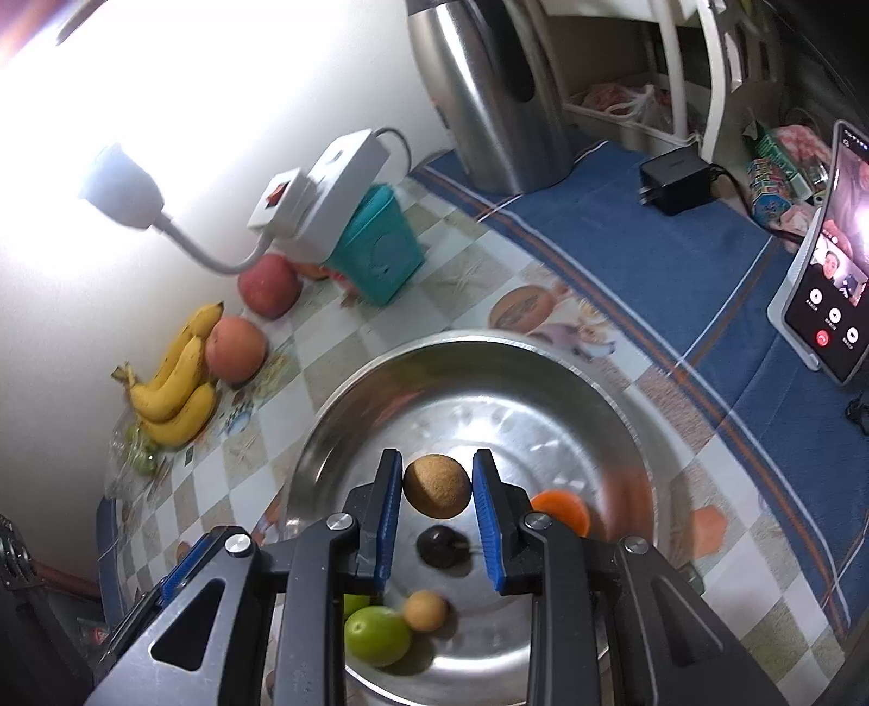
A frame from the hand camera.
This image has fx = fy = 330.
Is the brown fruit seen at 435,481's width bigger than 5 cm? Answer yes or no.
=> No.
Seen from the camera, which is farther off, the dark fruit seen at 441,547 or the teal box seen at 378,251?
=> The teal box.
What is the depth value of the brown fruit seen at 435,481 (centimetres)?
=> Roughly 11.5 cm.
Kindly provide the distance between the brown fruit seen at 435,481 and the dark fruit seen at 441,547. In centimetres, please.
=> Roughly 7.5 cm.
